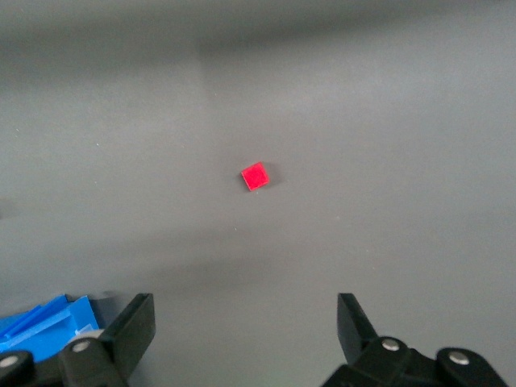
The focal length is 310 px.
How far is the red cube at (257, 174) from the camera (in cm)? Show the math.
Actual span ≈ 4.4 cm
Edge pixels: (244, 182), (267, 170)
Span in pixels = √((267 − 244)² + (182 − 170)²) = 26 px
Distance from the camera = focal length × actual span ÷ span in pixels = 310 × 4.4 ÷ 26 = 52.5 cm
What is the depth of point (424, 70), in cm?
51.9
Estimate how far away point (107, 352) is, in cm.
11.1
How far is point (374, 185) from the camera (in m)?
0.56
